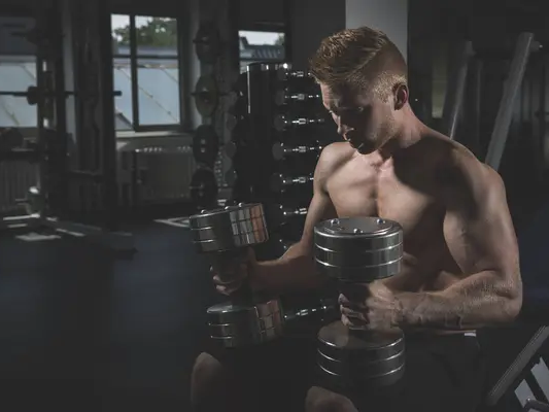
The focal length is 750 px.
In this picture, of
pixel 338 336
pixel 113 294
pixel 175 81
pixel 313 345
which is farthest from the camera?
pixel 175 81

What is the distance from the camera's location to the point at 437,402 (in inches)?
41.1

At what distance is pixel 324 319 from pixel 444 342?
0.34m

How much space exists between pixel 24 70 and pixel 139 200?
1.47m

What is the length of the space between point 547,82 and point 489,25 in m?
1.71

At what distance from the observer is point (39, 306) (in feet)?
10.9

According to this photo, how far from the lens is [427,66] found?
223cm

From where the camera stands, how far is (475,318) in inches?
38.6

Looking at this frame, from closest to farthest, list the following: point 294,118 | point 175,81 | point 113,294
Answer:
point 294,118 → point 113,294 → point 175,81

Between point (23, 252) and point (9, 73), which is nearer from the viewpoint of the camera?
point (23, 252)

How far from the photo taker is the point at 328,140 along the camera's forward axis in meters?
2.29

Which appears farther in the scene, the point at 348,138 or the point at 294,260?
the point at 294,260

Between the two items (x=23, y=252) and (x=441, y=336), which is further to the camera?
(x=23, y=252)

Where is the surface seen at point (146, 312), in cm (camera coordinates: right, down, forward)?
(-54, 45, 319)

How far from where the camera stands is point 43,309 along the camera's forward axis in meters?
3.27

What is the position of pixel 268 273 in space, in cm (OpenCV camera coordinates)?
(-1, 11, 120)

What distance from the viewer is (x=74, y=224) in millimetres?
5259

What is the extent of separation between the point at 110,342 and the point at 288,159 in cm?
106

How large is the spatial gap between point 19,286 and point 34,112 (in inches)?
118

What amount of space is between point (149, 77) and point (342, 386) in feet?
19.8

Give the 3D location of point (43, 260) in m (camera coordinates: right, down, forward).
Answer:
(-1.36, 0.32, 4.41)

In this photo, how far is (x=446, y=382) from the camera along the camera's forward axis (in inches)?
42.0

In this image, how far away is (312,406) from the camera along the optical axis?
992mm
